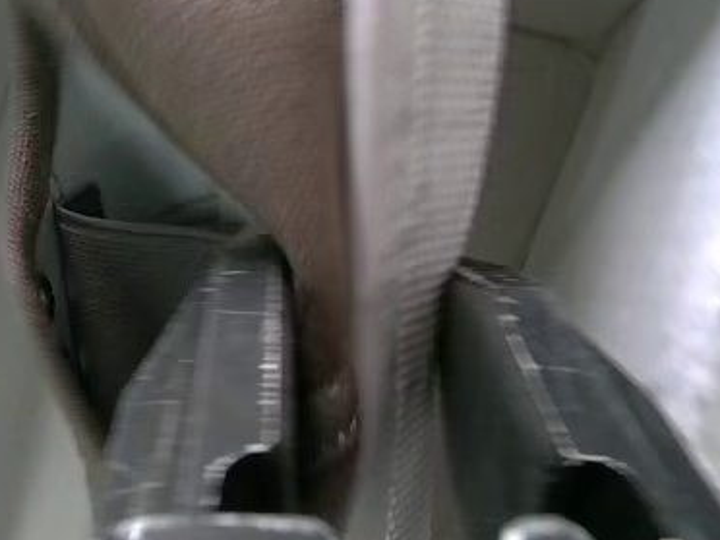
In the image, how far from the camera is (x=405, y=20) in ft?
0.236

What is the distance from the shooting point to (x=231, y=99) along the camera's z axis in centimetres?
7.5

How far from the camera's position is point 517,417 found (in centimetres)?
6.7

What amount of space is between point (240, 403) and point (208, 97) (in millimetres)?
31

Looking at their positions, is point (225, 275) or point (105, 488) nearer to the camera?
point (105, 488)

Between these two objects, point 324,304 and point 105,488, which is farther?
point 324,304

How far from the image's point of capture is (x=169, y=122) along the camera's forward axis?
0.080 m

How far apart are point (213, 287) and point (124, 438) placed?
0.021m

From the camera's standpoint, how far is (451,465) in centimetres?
8.6

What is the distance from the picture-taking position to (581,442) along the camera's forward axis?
0.064m

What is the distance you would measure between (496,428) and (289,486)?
0.020 meters

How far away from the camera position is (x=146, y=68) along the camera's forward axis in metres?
0.077

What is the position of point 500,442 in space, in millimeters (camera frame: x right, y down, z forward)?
(12, 15, 71)

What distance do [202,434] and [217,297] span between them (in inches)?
0.71

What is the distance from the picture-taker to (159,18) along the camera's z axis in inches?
2.91

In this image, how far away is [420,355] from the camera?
0.087 metres

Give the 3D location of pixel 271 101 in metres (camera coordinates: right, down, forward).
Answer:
(-0.009, -0.016, 0.073)

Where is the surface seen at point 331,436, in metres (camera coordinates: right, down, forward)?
(-0.003, 0.018, 0.086)

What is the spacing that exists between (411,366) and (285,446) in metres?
0.028

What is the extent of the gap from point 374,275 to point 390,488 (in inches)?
1.09
